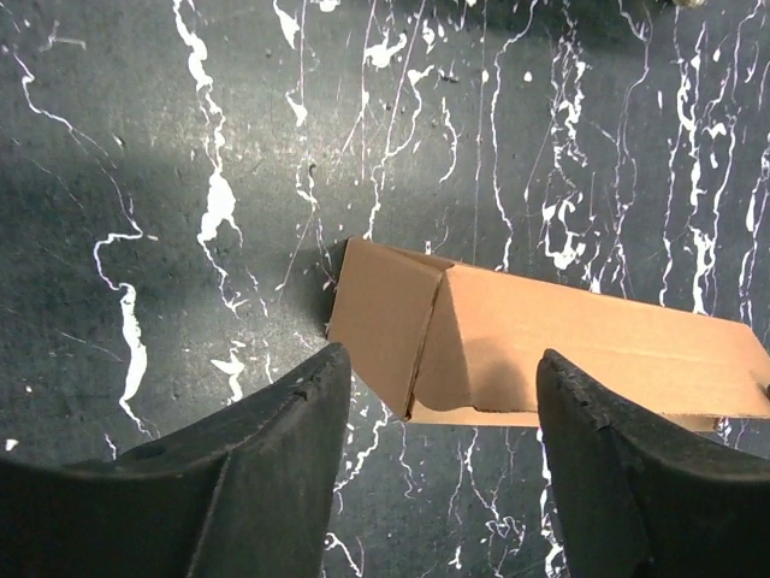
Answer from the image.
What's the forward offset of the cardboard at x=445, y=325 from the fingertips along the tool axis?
approx. 0.015 meters

